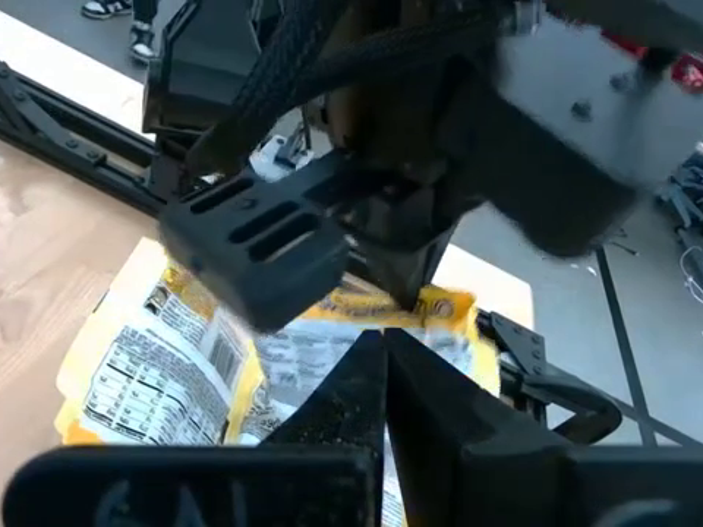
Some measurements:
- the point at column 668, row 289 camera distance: 109in
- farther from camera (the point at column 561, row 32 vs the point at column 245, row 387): The point at column 245, row 387
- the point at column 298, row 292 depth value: 5in
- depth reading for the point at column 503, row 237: 96in
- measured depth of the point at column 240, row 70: 13in
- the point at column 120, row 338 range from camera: 8in
